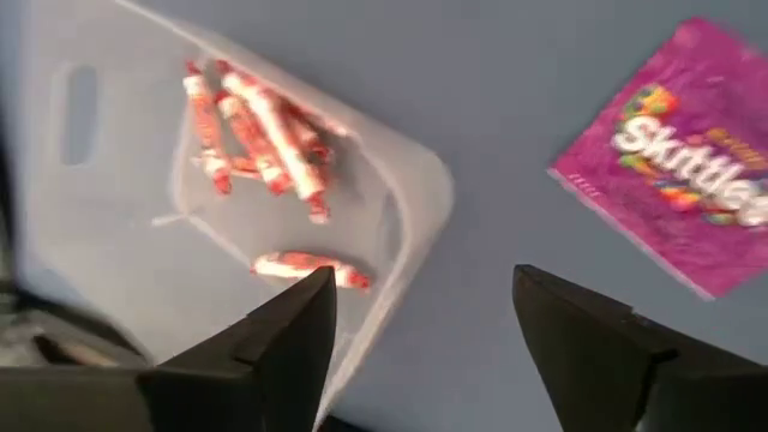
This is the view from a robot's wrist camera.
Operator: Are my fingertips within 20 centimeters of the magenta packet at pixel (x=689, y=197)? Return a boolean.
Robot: True
